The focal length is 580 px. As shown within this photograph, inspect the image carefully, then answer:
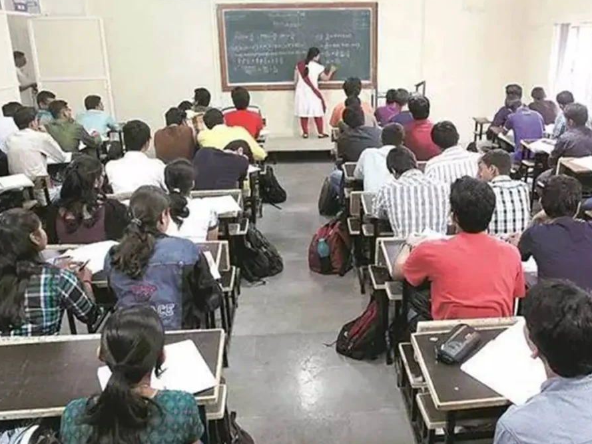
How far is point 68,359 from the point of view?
6.42 feet

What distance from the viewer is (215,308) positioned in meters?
2.62

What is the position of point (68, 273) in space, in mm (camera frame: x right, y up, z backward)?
(-873, -197, -2250)

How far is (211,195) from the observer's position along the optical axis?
4.05 m

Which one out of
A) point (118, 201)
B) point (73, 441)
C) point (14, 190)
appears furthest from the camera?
point (14, 190)

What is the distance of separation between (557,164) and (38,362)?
14.3 ft

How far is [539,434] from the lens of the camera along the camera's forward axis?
121 centimetres

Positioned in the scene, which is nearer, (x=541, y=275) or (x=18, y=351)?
(x=18, y=351)

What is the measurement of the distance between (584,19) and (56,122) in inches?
226

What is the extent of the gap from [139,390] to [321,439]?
1.36 metres

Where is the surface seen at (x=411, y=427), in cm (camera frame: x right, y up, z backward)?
(53, -94, -265)

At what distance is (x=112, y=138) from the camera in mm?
7109

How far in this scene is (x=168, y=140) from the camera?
5076 mm

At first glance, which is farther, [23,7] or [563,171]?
[23,7]

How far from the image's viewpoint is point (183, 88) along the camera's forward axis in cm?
840

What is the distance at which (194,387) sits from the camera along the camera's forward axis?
176 centimetres

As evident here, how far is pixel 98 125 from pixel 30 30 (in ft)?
7.07

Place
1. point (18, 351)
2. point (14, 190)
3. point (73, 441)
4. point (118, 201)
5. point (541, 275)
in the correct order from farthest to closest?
point (14, 190)
point (118, 201)
point (541, 275)
point (18, 351)
point (73, 441)

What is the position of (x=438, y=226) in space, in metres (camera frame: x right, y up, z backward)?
(0.82, -0.03, -3.30)

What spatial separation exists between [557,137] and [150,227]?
14.8 ft

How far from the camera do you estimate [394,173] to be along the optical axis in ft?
11.5

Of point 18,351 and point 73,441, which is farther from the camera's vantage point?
point 18,351

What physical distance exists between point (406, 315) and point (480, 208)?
838 millimetres
